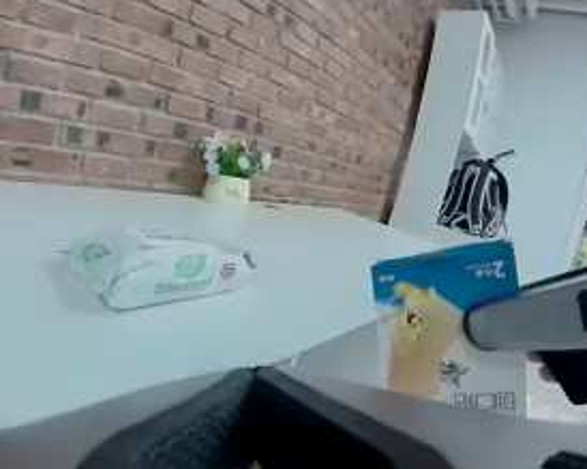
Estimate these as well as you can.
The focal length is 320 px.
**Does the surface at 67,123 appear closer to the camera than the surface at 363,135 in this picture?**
yes

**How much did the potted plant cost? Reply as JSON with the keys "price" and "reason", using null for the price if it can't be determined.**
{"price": null, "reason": "The photo does not show what the plant cost, so I can't tell."}

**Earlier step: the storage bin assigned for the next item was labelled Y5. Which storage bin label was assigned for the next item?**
Y5

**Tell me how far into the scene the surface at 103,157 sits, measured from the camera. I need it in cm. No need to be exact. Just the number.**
64

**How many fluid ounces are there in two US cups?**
16 fluid ounces

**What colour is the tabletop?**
White

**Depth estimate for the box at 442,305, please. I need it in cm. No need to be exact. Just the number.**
19

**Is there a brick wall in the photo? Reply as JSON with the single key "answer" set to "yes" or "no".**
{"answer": "yes"}

